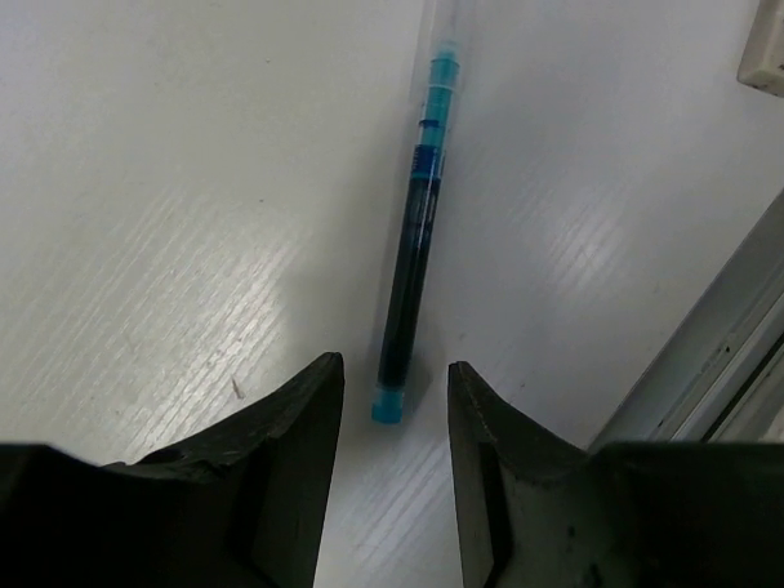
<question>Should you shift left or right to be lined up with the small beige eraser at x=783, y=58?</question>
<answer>That's right.</answer>
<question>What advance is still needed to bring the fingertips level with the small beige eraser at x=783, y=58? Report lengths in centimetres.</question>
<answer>The small beige eraser at x=783, y=58 is 7.9 cm ahead.</answer>
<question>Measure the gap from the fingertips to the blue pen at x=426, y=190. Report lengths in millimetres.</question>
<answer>Around 54 mm to the blue pen at x=426, y=190.</answer>
